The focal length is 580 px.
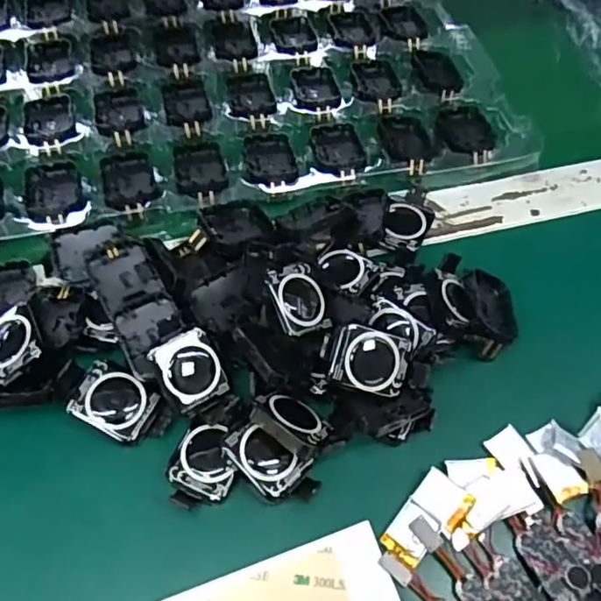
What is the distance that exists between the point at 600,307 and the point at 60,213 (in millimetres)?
326

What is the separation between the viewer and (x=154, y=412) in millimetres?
289

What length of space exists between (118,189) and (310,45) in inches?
7.78

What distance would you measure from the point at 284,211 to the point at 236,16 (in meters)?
0.207

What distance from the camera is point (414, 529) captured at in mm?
267

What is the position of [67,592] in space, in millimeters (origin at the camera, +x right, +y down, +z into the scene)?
(-105, 131, 260)

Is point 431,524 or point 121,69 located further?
point 121,69

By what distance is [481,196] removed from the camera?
0.383 meters

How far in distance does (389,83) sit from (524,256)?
170mm

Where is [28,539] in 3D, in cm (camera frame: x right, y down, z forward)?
(-12.6, 11.1, 26.8)

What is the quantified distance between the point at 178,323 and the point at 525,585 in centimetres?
19.8

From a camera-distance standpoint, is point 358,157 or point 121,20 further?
point 121,20

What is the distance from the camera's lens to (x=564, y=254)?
1.191 ft

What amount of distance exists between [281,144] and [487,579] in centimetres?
28.1

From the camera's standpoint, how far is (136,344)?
295 mm

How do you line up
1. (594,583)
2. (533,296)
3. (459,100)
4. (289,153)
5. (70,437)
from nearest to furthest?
1. (594,583)
2. (70,437)
3. (533,296)
4. (289,153)
5. (459,100)

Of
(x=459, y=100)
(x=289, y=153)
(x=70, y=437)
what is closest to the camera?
(x=70, y=437)

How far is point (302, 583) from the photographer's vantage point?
0.256m

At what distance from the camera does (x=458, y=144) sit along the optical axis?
0.400 m

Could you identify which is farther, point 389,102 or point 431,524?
point 389,102

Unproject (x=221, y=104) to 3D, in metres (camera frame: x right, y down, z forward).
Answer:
(-0.056, -0.138, 0.407)

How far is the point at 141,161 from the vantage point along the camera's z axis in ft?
1.236

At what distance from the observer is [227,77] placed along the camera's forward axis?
42.4 centimetres
